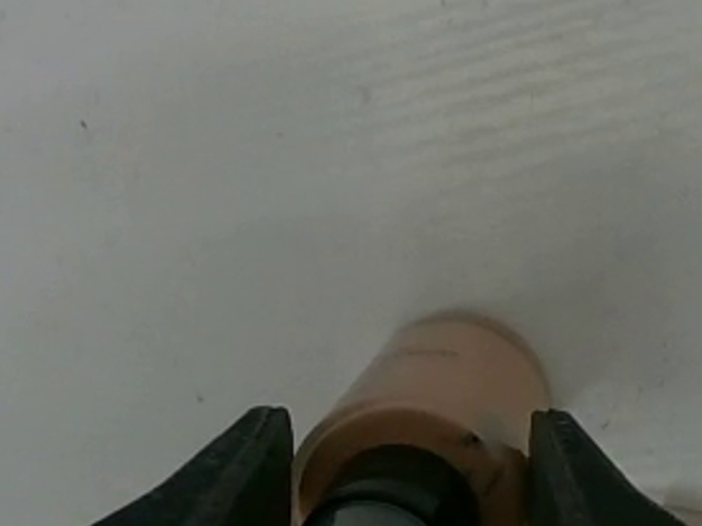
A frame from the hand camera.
1. hey which is further back, the spot at 649,506 or the small bottle near 432,422
small bottle near 432,422
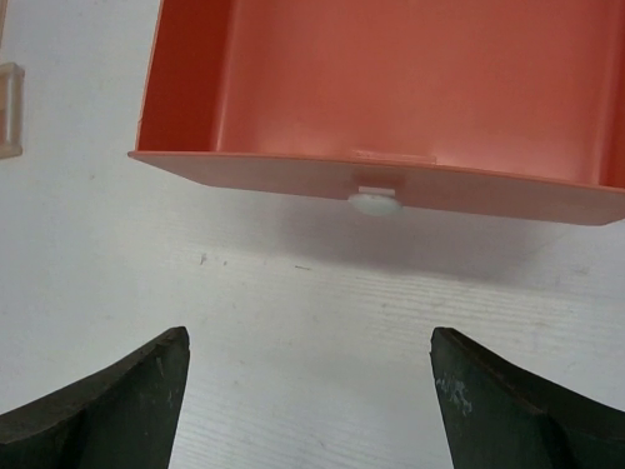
2. hey which is further back, the smooth orange drawer near 408,73 or the spot at 351,259
spot at 351,259
